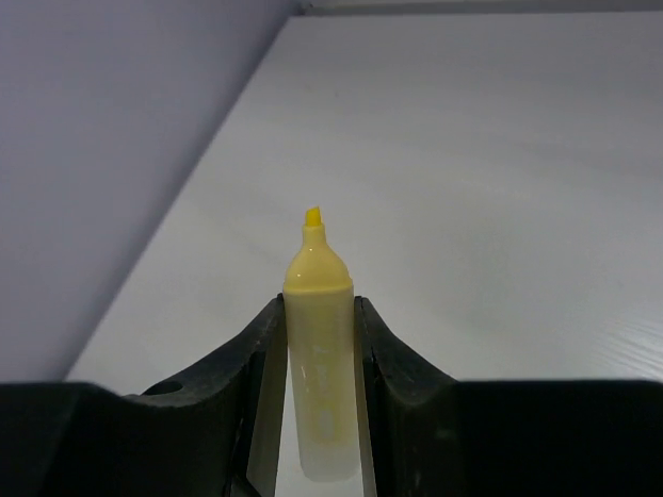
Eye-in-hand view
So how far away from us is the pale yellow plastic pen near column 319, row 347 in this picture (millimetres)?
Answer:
I'd say 137 mm.
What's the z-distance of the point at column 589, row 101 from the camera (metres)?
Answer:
The point at column 589, row 101 sits about 0.383 m away.
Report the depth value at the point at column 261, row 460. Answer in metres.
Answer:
I'd estimate 0.088 m.
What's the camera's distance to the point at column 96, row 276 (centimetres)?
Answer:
The depth is 58.3 cm.
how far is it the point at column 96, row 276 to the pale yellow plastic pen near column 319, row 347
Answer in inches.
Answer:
roughly 21.7 in
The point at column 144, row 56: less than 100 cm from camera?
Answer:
yes
